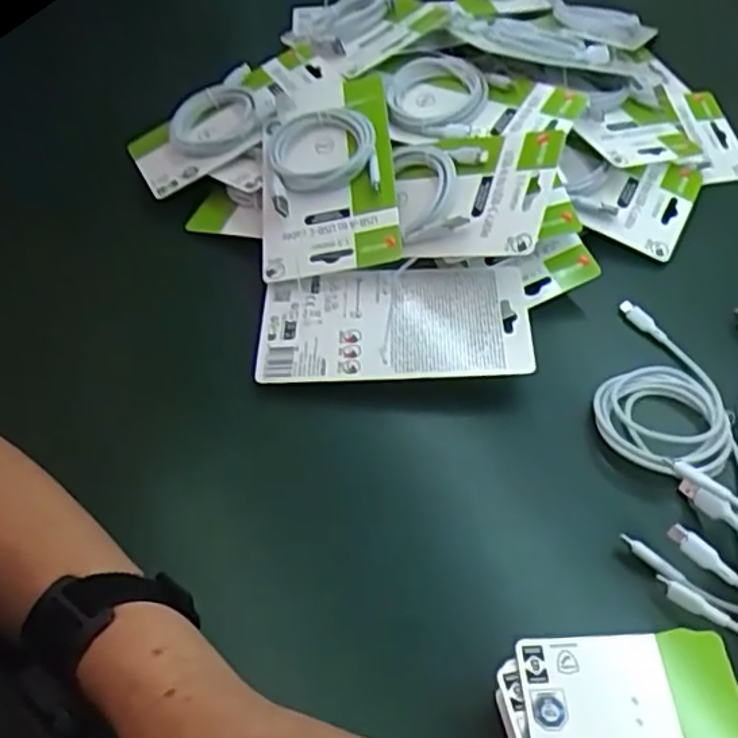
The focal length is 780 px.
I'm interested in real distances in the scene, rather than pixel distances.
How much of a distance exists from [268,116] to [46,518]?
381 millimetres

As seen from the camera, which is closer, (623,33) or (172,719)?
(172,719)

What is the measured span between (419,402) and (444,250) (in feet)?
0.35

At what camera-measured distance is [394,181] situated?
0.59 metres

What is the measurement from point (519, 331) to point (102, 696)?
0.34 m

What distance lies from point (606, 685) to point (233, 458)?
0.953ft

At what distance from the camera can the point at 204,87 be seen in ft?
2.11

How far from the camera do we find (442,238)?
1.760 ft

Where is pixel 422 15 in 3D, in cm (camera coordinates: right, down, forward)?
(4.3, -28.7, 63.3)

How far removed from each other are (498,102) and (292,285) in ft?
0.73

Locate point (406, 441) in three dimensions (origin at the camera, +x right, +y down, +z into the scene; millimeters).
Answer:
(25, 49, 527)

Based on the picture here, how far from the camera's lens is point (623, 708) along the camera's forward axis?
35.7 centimetres

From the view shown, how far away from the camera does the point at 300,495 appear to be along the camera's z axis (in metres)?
0.56

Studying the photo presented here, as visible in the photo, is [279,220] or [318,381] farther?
[279,220]

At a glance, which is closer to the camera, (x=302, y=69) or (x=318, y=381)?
(x=318, y=381)

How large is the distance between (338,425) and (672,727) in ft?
0.87

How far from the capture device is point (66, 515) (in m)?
0.36

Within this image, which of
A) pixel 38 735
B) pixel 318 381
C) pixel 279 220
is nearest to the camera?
pixel 38 735

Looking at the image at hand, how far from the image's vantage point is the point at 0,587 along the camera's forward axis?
1.109ft

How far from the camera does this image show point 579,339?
22.22 inches

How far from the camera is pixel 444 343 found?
0.52 m

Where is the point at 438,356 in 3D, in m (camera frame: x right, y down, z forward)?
(0.045, -0.008, 0.510)

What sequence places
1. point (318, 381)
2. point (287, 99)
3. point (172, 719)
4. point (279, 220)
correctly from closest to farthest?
point (172, 719)
point (318, 381)
point (279, 220)
point (287, 99)
